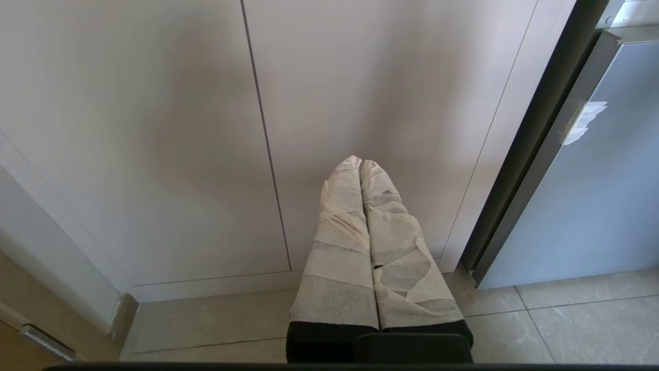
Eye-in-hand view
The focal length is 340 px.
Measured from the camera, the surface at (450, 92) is 63.9 centimetres away.
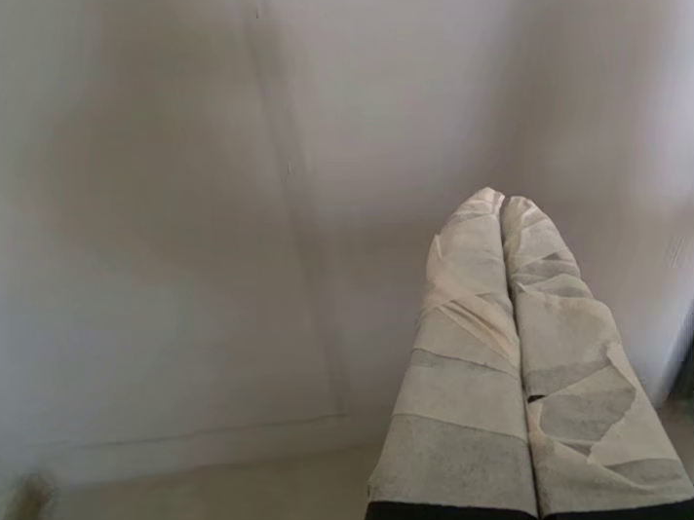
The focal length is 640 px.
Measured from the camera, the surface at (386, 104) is 62.4 centimetres away.
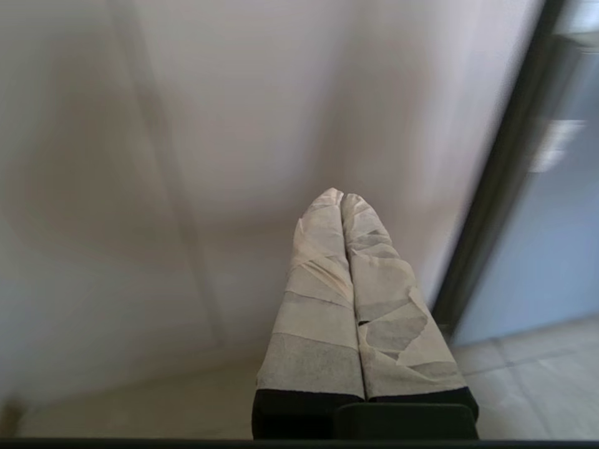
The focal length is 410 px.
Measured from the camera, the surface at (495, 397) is 99.7 centimetres away.
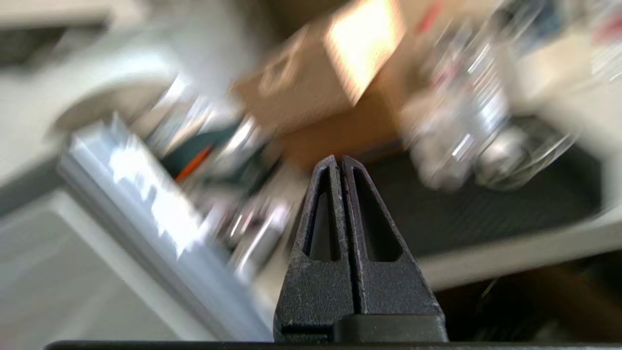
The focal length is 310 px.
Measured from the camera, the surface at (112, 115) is 121.7 centimetres away.
